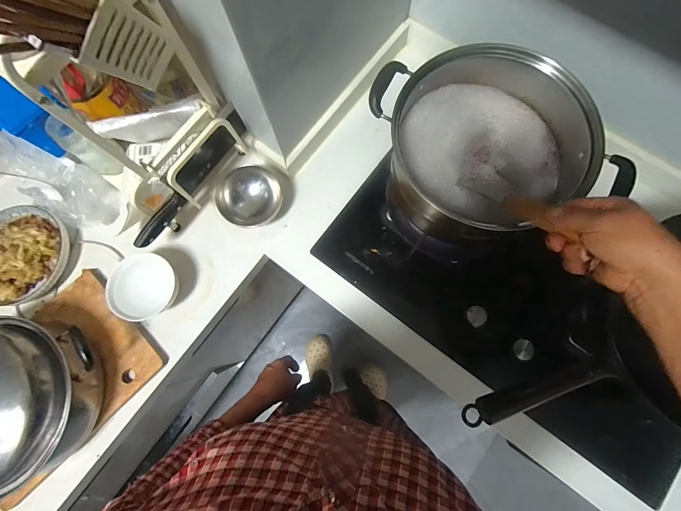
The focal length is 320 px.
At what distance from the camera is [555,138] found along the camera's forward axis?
491 millimetres

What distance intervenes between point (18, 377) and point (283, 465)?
18.08 inches

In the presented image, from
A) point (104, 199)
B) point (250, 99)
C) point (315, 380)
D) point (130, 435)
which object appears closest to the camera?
point (250, 99)

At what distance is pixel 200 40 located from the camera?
17.91 inches

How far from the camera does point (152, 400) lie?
610mm

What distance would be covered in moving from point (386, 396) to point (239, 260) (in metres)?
0.885

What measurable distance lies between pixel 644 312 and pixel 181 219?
718 millimetres

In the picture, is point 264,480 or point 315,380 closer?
point 264,480

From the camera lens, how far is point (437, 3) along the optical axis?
2.108 feet

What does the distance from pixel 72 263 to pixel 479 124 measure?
2.663 ft

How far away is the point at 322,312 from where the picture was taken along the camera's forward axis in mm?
1362

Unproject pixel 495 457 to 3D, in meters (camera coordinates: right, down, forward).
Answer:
(0.532, 0.693, 1.091)

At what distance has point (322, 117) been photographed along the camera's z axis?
2.104 feet

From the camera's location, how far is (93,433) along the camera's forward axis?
573 mm

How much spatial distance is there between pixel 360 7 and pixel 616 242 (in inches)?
21.18

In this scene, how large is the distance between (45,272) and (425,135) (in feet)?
2.528

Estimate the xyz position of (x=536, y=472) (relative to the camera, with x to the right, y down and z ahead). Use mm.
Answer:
(560, 621, 911)

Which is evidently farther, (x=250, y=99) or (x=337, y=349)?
(x=337, y=349)

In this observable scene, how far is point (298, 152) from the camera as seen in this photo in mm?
642

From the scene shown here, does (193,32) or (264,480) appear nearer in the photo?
(264,480)

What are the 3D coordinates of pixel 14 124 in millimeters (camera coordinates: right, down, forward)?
(-573, -231, 560)

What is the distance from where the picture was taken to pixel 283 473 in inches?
9.91

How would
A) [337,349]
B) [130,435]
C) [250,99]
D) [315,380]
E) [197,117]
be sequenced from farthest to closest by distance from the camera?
[337,349], [315,380], [130,435], [250,99], [197,117]
